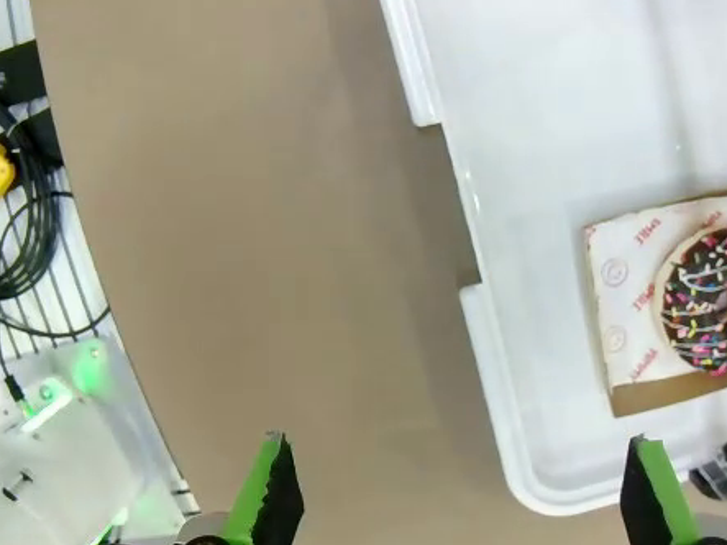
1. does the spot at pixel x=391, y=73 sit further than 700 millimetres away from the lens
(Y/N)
N
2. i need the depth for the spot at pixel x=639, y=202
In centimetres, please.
34.2 centimetres
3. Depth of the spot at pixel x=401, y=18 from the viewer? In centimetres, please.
31.2 centimetres
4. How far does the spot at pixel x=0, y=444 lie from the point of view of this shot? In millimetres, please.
501 millimetres
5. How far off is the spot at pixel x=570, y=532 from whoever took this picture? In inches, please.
16.1 inches
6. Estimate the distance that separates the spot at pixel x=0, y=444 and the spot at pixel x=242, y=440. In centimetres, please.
29.1 centimetres
